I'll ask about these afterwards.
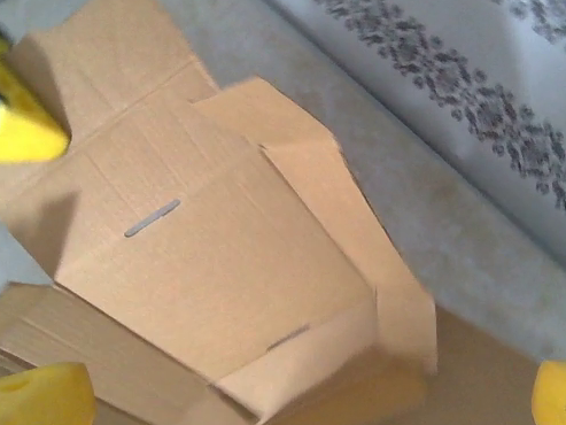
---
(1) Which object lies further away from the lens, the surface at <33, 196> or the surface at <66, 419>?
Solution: the surface at <33, 196>
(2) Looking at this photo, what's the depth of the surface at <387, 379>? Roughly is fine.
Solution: 334mm
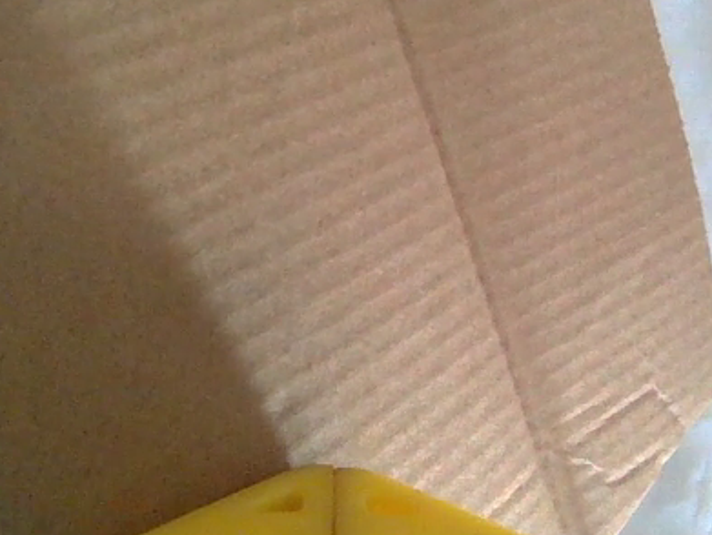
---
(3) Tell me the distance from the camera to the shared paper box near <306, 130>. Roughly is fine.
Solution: 97mm
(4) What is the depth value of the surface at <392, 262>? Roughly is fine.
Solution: 106mm
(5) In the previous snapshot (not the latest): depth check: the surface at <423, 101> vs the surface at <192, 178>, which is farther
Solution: the surface at <423, 101>
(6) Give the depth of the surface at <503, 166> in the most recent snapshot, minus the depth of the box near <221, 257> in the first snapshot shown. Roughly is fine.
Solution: -166mm
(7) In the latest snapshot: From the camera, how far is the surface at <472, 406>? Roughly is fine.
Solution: 116mm
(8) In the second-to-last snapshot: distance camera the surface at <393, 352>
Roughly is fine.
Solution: 337mm
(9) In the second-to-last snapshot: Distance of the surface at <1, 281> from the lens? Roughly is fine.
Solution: 412mm
